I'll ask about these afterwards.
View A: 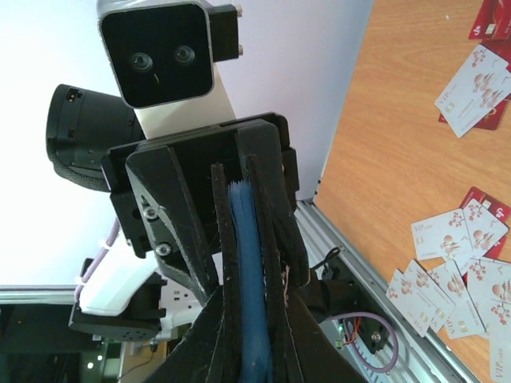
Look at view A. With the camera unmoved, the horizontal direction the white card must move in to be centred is left.
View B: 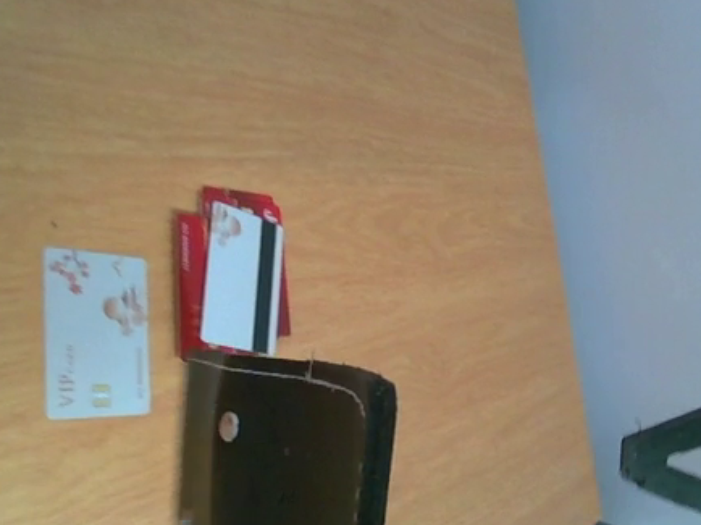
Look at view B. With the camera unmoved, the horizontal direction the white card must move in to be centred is right.
